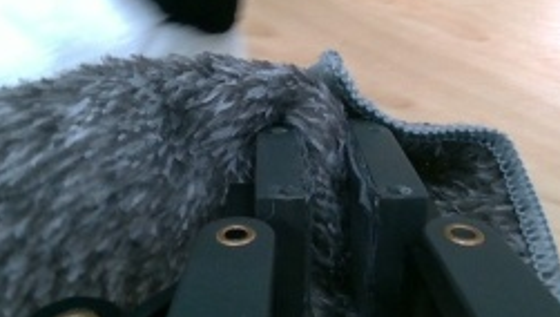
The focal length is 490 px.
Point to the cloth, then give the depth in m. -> column 88, row 164, 0.097 metres
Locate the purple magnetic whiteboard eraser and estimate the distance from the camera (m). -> I can't answer that: there isn't a purple magnetic whiteboard eraser in the photo.
